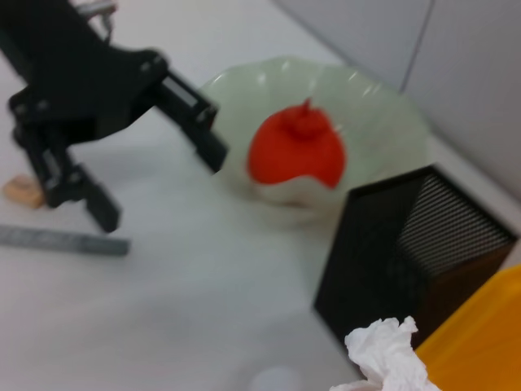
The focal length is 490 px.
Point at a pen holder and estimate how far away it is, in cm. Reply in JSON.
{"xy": [407, 252], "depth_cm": 26.0}
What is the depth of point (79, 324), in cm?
32.7
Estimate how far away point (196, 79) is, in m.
0.59
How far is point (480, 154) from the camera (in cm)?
51.7
